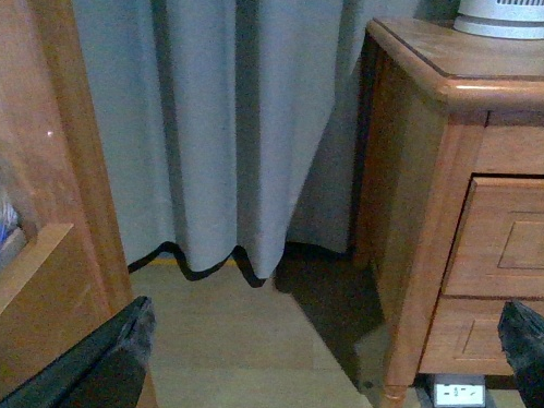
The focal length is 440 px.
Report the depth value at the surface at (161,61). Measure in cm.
72.5 centimetres
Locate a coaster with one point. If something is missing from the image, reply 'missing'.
missing
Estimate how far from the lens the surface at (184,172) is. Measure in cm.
78.8 centimetres
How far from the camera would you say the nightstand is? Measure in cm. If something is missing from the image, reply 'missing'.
46.8 centimetres
